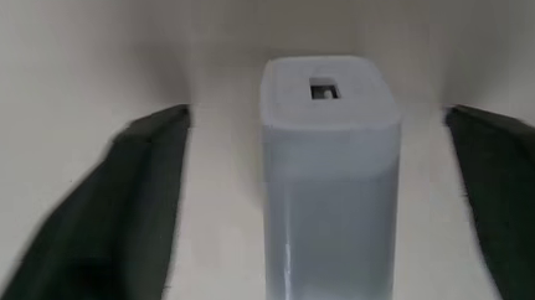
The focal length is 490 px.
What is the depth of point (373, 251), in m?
0.082
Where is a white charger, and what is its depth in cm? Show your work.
Pixel: (329, 207)
Edges: (265, 208), (396, 208)
Apparent size = 396 - 265 = 131 px
Physical size ~ 2.2 cm
Depth = focal length * physical size / apparent size = 490 * 2.2 / 131 = 8.2 cm
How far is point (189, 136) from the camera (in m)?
0.104
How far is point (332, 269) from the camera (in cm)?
8.3
